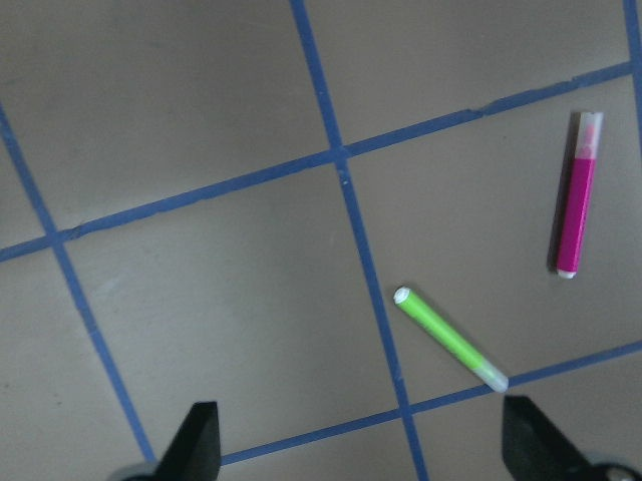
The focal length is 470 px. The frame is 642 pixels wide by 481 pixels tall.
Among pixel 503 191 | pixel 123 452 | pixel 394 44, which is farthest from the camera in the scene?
pixel 123 452

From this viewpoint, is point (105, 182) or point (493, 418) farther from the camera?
point (493, 418)

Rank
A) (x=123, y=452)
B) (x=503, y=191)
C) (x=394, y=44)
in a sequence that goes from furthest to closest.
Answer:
(x=123, y=452)
(x=503, y=191)
(x=394, y=44)

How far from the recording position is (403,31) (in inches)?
13.58

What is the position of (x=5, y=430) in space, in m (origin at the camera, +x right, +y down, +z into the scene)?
(-0.288, 0.172, 0.419)

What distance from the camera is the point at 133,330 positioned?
15.69 inches

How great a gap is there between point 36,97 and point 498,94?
350 millimetres

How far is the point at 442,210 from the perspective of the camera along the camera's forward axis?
0.380 m

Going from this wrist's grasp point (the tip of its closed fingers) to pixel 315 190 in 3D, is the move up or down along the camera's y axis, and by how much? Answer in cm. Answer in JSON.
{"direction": "up", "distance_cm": 9.7}

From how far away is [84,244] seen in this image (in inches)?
14.89

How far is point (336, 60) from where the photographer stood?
0.349 metres

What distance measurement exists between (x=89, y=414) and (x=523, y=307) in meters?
0.395

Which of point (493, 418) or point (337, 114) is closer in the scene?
point (337, 114)

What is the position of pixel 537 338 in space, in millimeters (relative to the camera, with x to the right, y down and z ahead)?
(189, 86, 411)

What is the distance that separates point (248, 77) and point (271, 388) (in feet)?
0.863

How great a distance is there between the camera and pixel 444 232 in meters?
0.384

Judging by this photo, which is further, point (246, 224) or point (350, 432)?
point (350, 432)

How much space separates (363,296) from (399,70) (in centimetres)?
18.3

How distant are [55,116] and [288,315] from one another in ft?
0.784

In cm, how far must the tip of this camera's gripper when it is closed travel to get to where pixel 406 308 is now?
23.6

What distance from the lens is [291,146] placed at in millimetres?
363

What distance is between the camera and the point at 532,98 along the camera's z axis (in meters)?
0.360

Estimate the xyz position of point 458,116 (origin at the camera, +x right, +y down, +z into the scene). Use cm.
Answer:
(10.5, -9.6, 36.1)

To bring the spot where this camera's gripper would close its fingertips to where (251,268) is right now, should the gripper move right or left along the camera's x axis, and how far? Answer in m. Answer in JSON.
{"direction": "left", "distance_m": 0.071}

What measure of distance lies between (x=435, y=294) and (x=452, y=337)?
0.039m

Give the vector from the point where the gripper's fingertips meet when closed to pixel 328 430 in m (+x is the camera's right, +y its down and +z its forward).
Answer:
(-0.007, 0.117, 0.269)

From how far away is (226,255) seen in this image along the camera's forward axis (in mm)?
384
